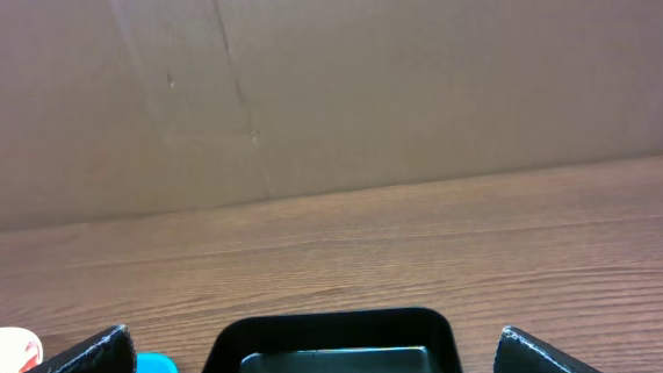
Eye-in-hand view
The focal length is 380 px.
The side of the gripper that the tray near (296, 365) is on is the left.
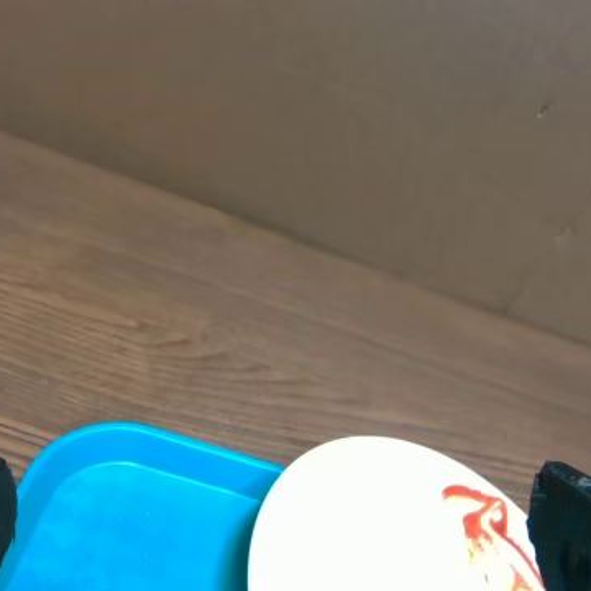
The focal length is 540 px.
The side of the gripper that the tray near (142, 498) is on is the left.
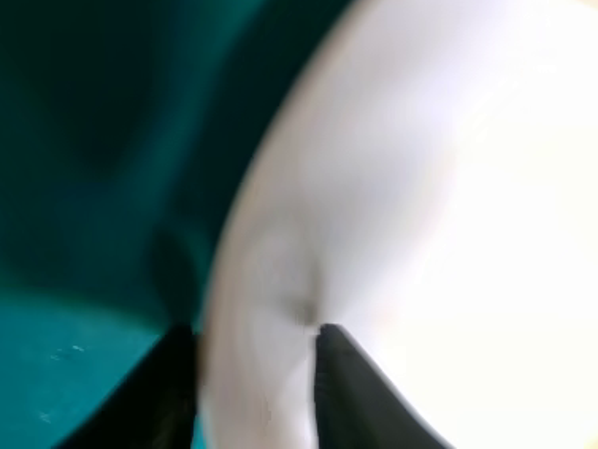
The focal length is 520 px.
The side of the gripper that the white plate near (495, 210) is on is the right.
